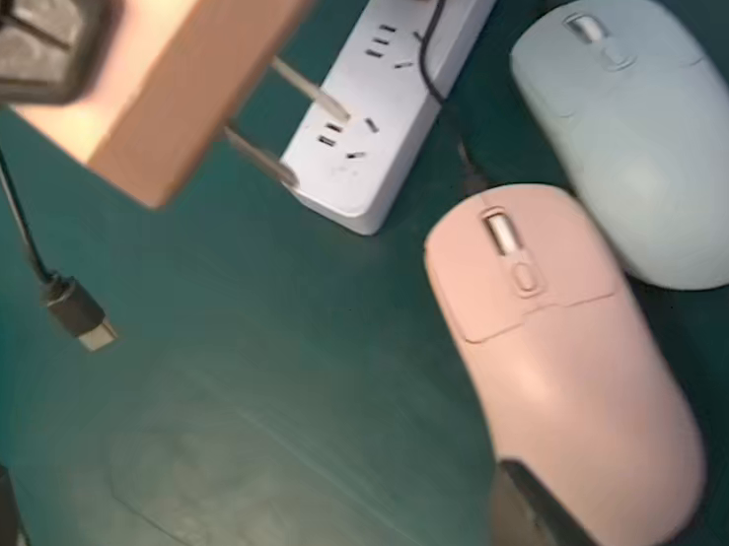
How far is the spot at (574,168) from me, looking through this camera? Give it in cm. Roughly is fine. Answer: 26 cm.
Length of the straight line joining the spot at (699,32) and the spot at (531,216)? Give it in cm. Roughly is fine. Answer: 11 cm or so.
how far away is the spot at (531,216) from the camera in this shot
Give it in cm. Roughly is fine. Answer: It's about 25 cm away.
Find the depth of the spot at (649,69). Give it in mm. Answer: That's 255 mm.
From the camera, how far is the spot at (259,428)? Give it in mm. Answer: Depth: 278 mm.
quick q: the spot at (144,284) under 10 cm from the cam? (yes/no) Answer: No
